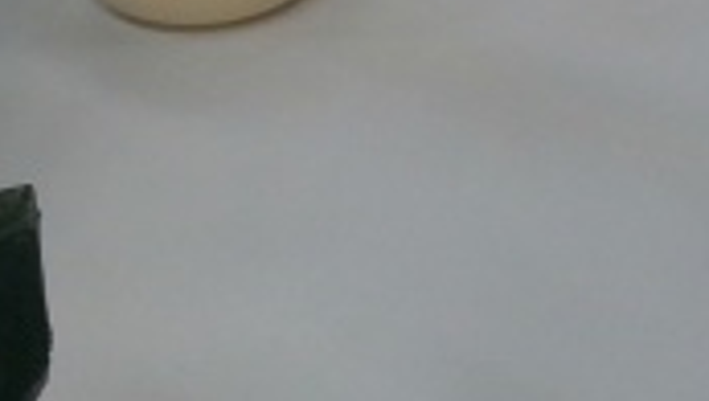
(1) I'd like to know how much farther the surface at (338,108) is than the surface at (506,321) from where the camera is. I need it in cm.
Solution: 7 cm
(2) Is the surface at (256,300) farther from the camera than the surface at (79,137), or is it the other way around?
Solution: The surface at (79,137)
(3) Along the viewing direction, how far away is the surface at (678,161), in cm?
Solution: 27 cm
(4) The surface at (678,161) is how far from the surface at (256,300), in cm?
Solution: 13 cm
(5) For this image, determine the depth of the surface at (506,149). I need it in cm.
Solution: 28 cm
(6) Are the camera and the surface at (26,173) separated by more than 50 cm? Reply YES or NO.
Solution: NO
